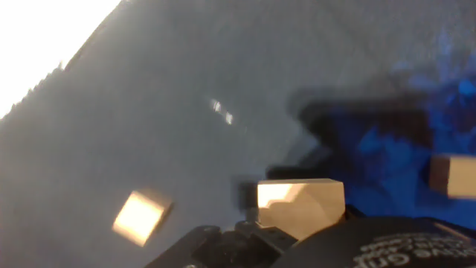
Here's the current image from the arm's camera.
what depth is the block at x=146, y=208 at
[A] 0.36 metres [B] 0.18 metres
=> [A]
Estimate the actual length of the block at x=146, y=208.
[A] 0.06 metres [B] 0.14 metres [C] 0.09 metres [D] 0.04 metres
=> [A]
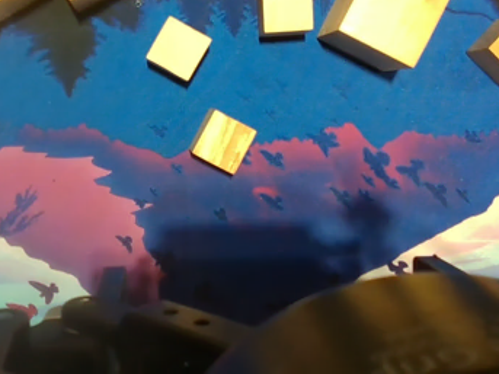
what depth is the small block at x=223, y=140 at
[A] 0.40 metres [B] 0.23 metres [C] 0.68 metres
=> [A]
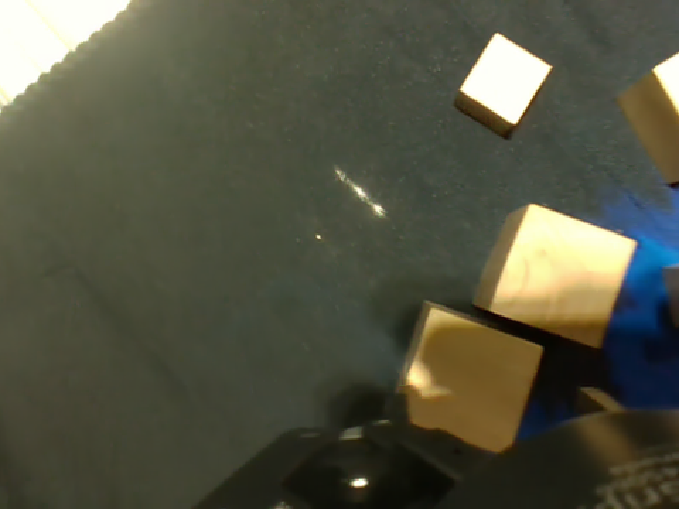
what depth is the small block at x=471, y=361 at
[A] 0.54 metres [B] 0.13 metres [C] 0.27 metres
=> [C]
